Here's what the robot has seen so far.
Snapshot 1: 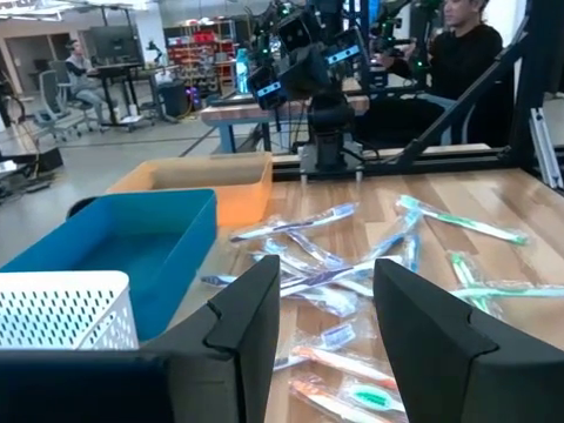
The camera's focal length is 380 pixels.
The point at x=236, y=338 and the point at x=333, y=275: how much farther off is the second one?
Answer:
35.9 cm.
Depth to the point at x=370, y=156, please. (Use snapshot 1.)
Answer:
79.9 cm.
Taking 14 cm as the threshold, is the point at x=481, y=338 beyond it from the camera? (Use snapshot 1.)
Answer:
No.
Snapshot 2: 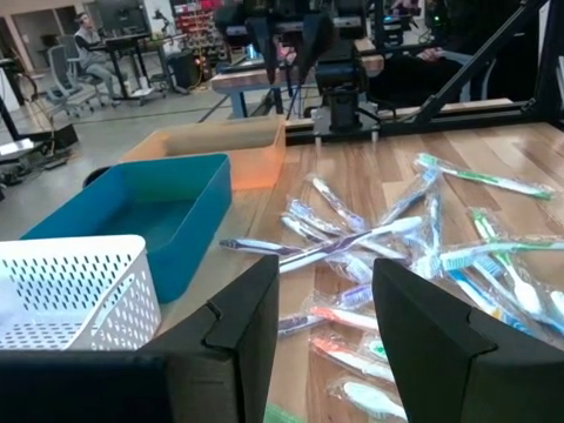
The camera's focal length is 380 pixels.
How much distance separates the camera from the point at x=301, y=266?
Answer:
40.6 cm.
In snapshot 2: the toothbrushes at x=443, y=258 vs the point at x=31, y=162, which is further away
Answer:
The point at x=31, y=162.
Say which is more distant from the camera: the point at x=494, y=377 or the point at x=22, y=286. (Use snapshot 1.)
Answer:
The point at x=22, y=286.
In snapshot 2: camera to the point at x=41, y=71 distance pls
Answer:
457.3 cm.
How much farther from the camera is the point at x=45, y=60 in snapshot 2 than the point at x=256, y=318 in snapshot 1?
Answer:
450.0 cm.
